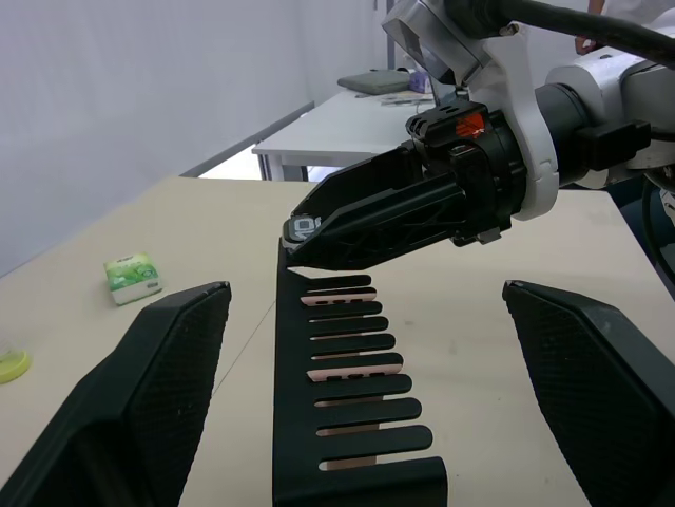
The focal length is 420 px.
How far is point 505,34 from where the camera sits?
0.14m

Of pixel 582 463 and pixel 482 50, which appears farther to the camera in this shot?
pixel 482 50

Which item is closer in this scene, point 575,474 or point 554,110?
point 575,474

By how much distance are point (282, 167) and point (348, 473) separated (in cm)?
101.2

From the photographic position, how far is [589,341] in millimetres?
71

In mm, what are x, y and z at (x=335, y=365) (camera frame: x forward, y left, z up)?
(127, 0, -34)

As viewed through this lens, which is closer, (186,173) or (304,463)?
(304,463)

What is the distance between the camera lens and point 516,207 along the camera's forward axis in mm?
171

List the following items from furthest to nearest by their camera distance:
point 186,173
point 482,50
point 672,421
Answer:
point 186,173 → point 482,50 → point 672,421

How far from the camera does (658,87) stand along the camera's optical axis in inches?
6.48

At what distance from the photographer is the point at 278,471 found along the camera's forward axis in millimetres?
100

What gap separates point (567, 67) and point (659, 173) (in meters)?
0.07

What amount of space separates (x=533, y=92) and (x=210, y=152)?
96.5 centimetres

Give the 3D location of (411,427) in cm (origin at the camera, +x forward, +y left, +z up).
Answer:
(11.2, -2.0, -4.7)

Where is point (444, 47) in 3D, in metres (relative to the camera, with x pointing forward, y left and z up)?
(0.150, -0.040, 0.076)

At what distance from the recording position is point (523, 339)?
95 millimetres

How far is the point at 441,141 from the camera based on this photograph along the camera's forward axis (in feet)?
0.53

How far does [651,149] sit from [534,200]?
0.06 metres

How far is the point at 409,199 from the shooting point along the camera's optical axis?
148 mm

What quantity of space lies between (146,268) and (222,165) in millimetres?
580

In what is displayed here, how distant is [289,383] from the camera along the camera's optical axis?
12.2cm

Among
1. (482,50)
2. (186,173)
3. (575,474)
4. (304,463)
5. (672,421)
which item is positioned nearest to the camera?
(672,421)

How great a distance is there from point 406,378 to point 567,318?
0.06 metres
